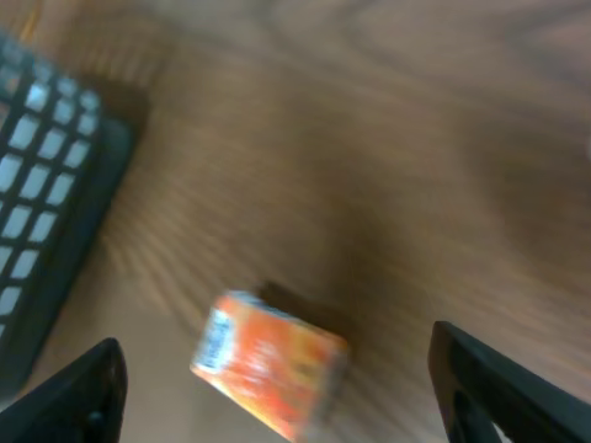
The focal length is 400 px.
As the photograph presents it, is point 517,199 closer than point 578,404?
No

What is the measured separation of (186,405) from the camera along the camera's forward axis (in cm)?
26.5

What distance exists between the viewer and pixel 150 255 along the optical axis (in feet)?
1.059

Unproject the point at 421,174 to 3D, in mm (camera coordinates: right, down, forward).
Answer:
(68, -26, 222)

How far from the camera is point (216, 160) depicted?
0.310 m

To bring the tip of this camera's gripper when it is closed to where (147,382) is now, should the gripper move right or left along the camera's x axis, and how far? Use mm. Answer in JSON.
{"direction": "left", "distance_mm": 103}

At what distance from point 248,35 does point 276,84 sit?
0.066 meters

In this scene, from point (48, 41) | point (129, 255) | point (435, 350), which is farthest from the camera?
point (48, 41)

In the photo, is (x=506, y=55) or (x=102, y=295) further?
(x=102, y=295)

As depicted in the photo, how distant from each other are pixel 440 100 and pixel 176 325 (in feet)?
0.750

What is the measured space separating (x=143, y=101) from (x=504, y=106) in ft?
1.048

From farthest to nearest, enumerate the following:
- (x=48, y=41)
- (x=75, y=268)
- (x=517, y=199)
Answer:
(x=48, y=41) > (x=75, y=268) > (x=517, y=199)

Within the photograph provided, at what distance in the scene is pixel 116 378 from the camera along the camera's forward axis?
9.0cm

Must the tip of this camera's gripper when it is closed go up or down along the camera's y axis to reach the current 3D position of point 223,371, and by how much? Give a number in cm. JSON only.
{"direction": "down", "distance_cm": 4.8}

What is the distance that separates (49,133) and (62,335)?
18.9 cm

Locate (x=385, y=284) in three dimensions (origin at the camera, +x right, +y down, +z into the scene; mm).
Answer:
(48, 34, 217)

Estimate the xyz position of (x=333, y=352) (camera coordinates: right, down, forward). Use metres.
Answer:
(0.019, 0.067, 0.205)

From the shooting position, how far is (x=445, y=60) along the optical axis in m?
0.232

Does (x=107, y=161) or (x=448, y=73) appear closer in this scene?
(x=448, y=73)

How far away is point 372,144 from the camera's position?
24.2 centimetres

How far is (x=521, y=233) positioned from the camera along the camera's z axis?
7.51 inches

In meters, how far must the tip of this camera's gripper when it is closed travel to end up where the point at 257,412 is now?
0.129

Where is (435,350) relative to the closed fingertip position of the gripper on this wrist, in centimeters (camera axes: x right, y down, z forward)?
(4.0, -0.4, 0.1)

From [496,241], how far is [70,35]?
59.2cm

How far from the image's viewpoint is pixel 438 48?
0.235m

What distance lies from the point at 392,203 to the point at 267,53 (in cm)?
16.4

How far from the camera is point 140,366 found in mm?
296
